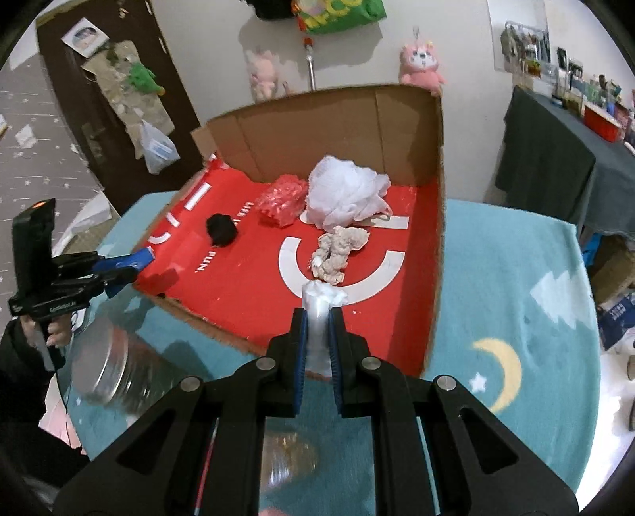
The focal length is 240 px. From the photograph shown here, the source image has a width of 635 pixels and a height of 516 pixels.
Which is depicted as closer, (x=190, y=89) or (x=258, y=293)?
(x=258, y=293)

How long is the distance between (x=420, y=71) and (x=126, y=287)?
1116mm

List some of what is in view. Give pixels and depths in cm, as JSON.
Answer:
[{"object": "white soft wad", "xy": [319, 301], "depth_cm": 12.5}, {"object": "teal cloth", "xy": [515, 285], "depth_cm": 17.9}]

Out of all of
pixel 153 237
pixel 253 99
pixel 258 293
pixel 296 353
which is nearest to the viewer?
pixel 296 353

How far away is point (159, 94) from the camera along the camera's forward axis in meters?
1.010

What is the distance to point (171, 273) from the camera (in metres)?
0.296

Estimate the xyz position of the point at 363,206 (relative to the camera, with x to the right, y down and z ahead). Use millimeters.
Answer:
(48, -47, 239)

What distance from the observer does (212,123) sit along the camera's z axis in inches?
13.20

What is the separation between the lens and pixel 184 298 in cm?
26.5

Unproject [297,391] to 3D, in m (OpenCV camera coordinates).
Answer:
(-0.006, 0.043, 0.067)

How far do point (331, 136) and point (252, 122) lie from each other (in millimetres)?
122

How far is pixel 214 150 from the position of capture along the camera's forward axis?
37.1cm

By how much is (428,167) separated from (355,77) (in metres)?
0.926

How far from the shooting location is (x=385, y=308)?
203 millimetres

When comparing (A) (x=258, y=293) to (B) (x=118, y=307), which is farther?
(B) (x=118, y=307)

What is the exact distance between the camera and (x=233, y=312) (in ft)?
0.773

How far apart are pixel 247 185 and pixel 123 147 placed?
117.6 centimetres

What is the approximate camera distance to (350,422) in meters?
0.150
